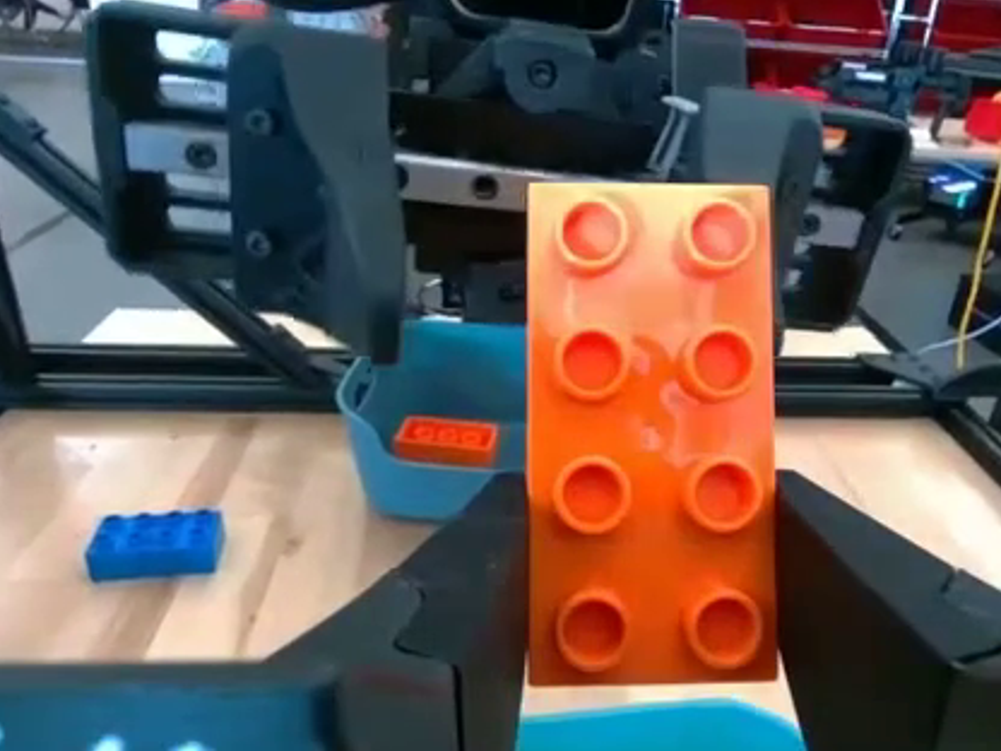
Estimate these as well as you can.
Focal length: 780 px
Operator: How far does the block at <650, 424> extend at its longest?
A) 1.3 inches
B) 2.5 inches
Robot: B
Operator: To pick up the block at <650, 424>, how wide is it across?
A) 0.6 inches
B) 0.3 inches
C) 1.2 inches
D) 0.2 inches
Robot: C
